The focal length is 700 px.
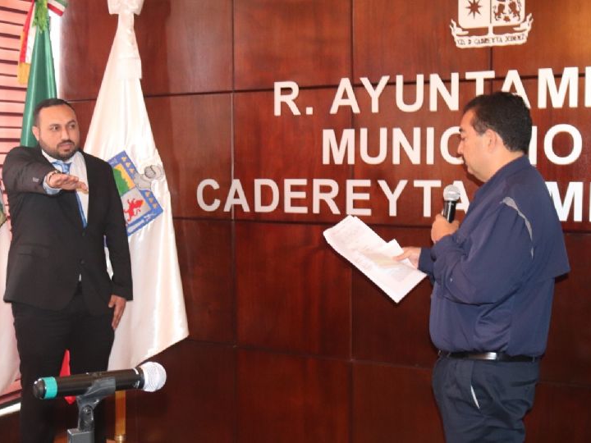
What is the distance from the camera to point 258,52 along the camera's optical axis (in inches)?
142

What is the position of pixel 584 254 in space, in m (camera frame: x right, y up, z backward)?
(1.24, -0.14, -3.02)

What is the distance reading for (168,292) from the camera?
370 cm

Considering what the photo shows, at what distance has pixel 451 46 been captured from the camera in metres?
3.19

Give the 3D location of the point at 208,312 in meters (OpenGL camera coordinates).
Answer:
(-0.48, -0.50, -3.86)

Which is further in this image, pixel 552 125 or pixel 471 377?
pixel 552 125

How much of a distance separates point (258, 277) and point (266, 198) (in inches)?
16.7

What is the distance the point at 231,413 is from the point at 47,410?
39.7 inches

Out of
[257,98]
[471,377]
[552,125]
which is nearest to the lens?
[471,377]

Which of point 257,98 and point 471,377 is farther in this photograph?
point 257,98

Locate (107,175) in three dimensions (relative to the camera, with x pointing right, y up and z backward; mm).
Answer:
(-928, 229, -3479)

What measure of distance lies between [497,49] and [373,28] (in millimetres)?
593

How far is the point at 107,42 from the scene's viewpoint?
399cm

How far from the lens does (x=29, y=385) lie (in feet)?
10.6

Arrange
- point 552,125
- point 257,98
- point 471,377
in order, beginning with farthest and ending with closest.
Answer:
1. point 257,98
2. point 552,125
3. point 471,377

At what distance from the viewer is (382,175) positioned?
337 cm

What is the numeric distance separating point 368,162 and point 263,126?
61 cm

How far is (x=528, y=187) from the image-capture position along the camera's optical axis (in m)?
2.32

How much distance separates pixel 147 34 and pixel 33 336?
174cm

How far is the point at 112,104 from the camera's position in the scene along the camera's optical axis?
147 inches

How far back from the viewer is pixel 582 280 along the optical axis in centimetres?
303

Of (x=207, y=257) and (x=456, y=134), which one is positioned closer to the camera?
(x=456, y=134)

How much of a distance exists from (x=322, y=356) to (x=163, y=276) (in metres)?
0.93
